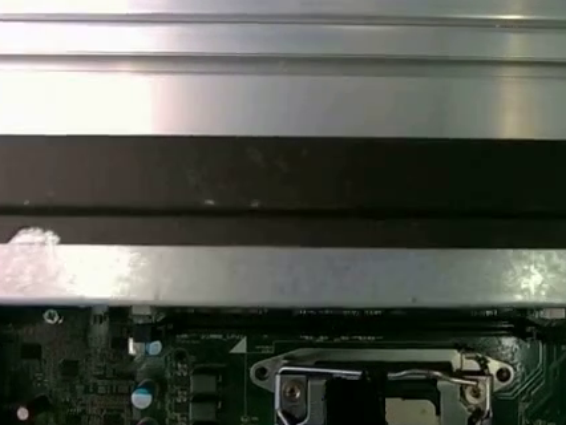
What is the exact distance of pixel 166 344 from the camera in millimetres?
211

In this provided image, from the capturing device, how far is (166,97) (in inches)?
9.29

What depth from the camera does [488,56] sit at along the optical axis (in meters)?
0.222

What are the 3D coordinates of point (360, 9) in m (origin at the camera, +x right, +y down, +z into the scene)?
(0.034, -0.088, 0.223)

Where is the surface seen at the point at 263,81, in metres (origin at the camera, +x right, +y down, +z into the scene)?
(-0.008, -0.058, 0.232)

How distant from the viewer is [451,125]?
0.750ft

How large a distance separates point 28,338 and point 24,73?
0.113 metres

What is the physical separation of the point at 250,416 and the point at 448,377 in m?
0.079

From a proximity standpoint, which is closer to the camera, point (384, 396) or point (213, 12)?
point (384, 396)

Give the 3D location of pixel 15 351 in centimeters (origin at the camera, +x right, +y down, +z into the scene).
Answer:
(-10.5, 5.5, 21.6)

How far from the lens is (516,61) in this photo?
0.736ft

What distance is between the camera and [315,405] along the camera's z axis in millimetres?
202

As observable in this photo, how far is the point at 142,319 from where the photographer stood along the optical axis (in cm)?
20.1

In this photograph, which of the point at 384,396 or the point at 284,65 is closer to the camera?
the point at 384,396

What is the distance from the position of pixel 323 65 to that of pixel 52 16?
11.8 cm

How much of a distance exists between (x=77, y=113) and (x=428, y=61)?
157 millimetres

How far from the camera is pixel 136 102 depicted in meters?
0.237

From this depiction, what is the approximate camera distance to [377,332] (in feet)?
0.675

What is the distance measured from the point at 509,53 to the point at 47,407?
0.788 ft

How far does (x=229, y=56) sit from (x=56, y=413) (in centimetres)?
16.3
